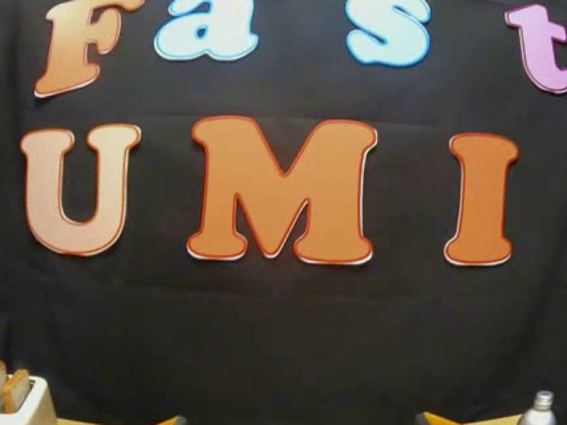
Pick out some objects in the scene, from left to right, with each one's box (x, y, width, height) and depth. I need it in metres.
- orange letter: [21, 124, 120, 132], 0.793 m
- orange letter: [187, 116, 190, 150], 0.797 m
- orange letter: [444, 133, 75, 133], 0.818 m

